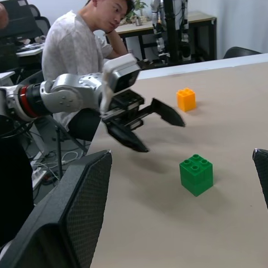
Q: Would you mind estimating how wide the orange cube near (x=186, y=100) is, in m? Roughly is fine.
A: 0.04
